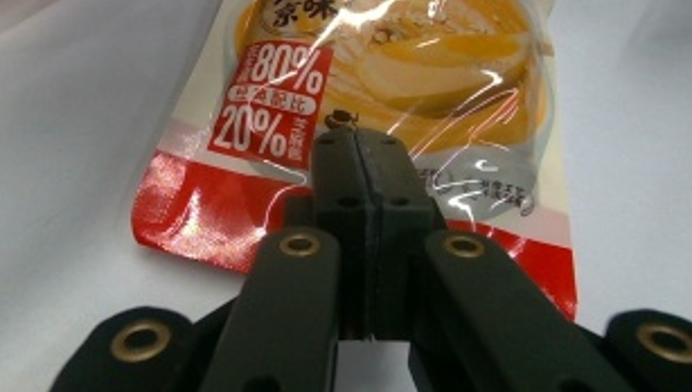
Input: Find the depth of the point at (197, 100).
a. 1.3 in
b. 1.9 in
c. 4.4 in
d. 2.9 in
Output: c
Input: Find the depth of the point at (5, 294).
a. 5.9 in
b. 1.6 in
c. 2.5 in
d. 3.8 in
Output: d
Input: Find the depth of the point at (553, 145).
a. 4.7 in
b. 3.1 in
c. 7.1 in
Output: a
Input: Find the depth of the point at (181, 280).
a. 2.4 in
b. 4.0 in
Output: b
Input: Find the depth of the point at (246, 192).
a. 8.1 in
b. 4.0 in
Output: b
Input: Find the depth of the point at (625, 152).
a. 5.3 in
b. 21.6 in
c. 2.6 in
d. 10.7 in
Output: a
